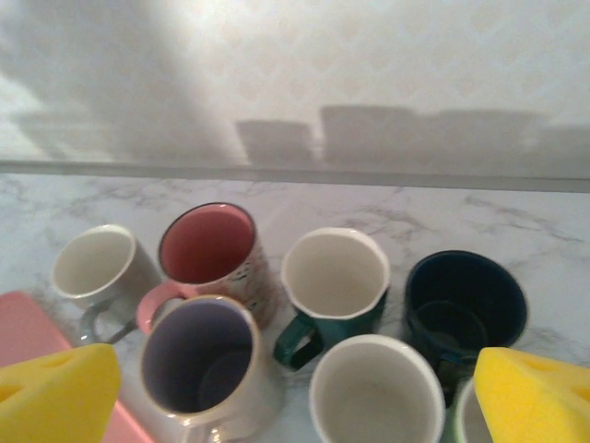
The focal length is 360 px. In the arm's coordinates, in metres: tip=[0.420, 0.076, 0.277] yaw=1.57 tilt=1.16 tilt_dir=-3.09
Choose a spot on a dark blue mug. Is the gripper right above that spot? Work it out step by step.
Dark blue mug: at (466, 301)
Where the gripper would land: below the picture
Offset right in the picture: about 0.131 m
Offset up in the picture: about 0.139 m
Picture right, in the arm's axes = (cos(yaw), sin(yaw)) = (cos(1.57), sin(1.57)) = (0.001, 1.000)
Picture up, in the arm's axes = (-sin(yaw), cos(yaw)) = (-1.000, 0.001)
Move = offset right * picture right + offset up * picture up = 0.131 * (0.001, 1.000) + 0.139 * (-1.000, 0.001) = (-0.139, 0.131) m
Goal = tip + move = (0.420, 0.076) + (-0.139, 0.131) = (0.281, 0.207) m
Length of the move = sqrt((-0.139)^2 + 0.131^2) = 0.191 m
Lined up (within 0.02 m)? 0.191 >= 0.02, so no
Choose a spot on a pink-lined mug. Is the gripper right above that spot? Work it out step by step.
Pink-lined mug: at (206, 245)
Where the gripper would land: below the picture
Offset right in the picture: about -0.109 m
Offset up in the picture: about 0.183 m
Picture right, in the arm's axes = (cos(yaw), sin(yaw)) = (cos(1.57), sin(1.57)) = (0.001, 1.000)
Picture up, in the arm's axes = (-sin(yaw), cos(yaw)) = (-1.000, 0.001)
Move = offset right * picture right + offset up * picture up = -0.109 * (0.001, 1.000) + 0.183 * (-1.000, 0.001) = (-0.183, -0.109) m
Goal = tip + move = (0.420, 0.076) + (-0.183, -0.109) = (0.237, -0.033) m
Length of the move = sqrt((-0.183)^2 + (-0.109)^2) = 0.213 m
Lined up (within 0.02 m)? 0.213 >= 0.02, so no
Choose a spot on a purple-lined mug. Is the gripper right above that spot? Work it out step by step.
Purple-lined mug: at (198, 354)
Where the gripper would land: below the picture
Offset right in the picture: about -0.116 m
Offset up in the picture: about 0.093 m
Picture right, in the arm's axes = (cos(yaw), sin(yaw)) = (cos(1.57), sin(1.57)) = (0.001, 1.000)
Picture up, in the arm's axes = (-sin(yaw), cos(yaw)) = (-1.000, 0.001)
Move = offset right * picture right + offset up * picture up = -0.116 * (0.001, 1.000) + 0.093 * (-1.000, 0.001) = (-0.093, -0.116) m
Goal = tip + move = (0.420, 0.076) + (-0.093, -0.116) = (0.327, -0.040) m
Length of the move = sqrt((-0.093)^2 + (-0.116)^2) = 0.149 m
Lined up (within 0.02 m)? 0.149 >= 0.02, so no
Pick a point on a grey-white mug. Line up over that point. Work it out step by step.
Grey-white mug: at (93, 263)
Where the gripper would land: below the picture
Offset right in the picture: about -0.233 m
Offset up in the picture: about 0.180 m
Picture right, in the arm's axes = (cos(yaw), sin(yaw)) = (cos(1.57), sin(1.57)) = (0.001, 1.000)
Picture up, in the arm's axes = (-sin(yaw), cos(yaw)) = (-1.000, 0.001)
Move = offset right * picture right + offset up * picture up = -0.233 * (0.001, 1.000) + 0.180 * (-1.000, 0.001) = (-0.180, -0.233) m
Goal = tip + move = (0.420, 0.076) + (-0.180, -0.233) = (0.240, -0.157) m
Length of the move = sqrt((-0.180)^2 + (-0.233)^2) = 0.294 m
Lined up already (within 0.02 m)? 0.294 >= 0.02, so no
